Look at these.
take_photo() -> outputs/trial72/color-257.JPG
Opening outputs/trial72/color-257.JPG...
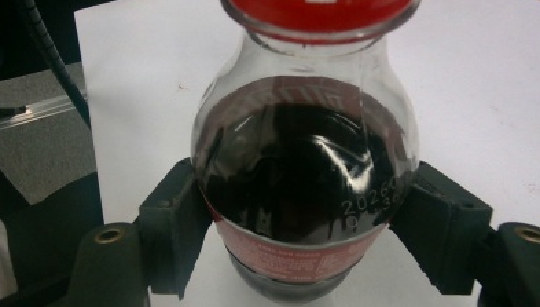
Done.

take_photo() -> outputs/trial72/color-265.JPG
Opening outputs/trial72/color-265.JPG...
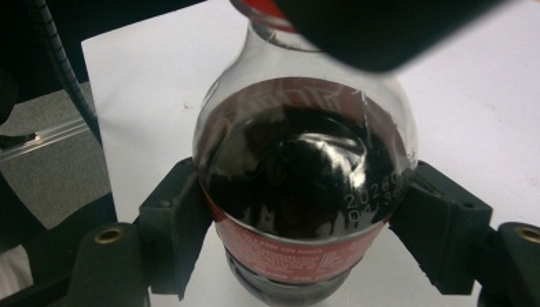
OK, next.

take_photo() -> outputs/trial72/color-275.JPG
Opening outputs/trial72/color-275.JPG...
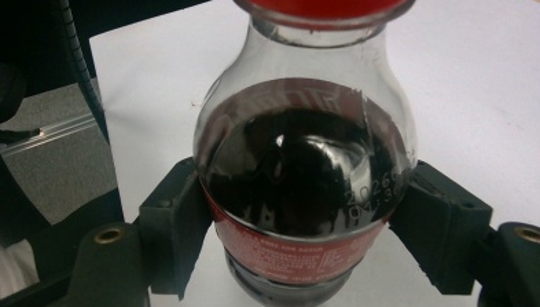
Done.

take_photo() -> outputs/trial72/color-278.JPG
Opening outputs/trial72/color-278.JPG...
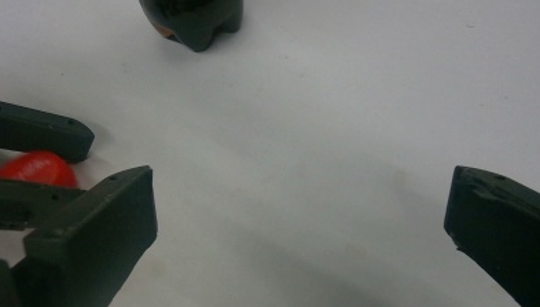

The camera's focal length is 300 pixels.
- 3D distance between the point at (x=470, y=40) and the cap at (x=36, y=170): 24.0 cm.
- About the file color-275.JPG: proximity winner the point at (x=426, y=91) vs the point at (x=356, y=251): The point at (x=356, y=251).
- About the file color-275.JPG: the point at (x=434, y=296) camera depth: 16.8 cm.
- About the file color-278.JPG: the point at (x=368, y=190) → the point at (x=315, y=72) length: 7.6 cm.
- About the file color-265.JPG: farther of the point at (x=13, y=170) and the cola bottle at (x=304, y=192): The point at (x=13, y=170).
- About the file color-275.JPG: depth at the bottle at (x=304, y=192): 6.9 cm.
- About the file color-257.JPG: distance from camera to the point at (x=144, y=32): 33.2 cm.
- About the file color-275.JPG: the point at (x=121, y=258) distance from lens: 6.1 cm.
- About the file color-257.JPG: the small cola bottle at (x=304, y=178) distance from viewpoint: 6.8 cm.
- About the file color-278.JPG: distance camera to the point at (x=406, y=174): 13.9 cm.
